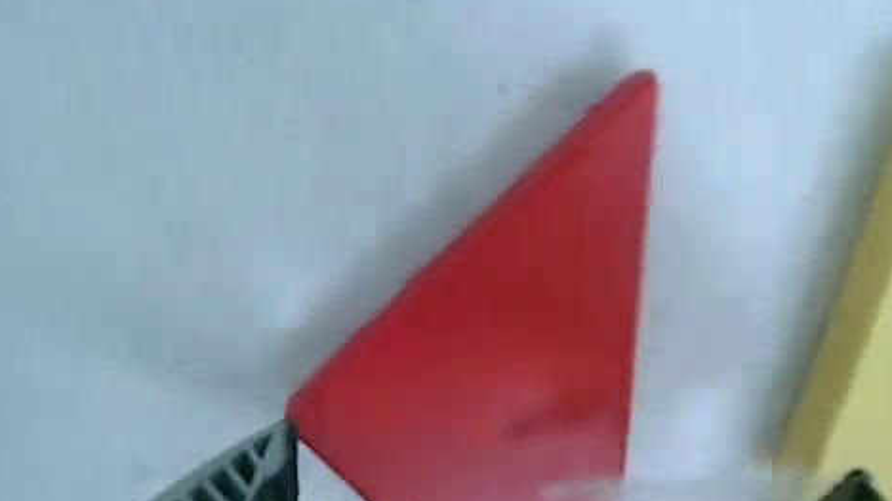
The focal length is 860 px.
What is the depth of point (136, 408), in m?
0.122
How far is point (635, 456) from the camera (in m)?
0.123
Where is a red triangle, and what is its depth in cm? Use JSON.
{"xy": [515, 429], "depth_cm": 12.0}
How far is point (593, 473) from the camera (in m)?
0.123
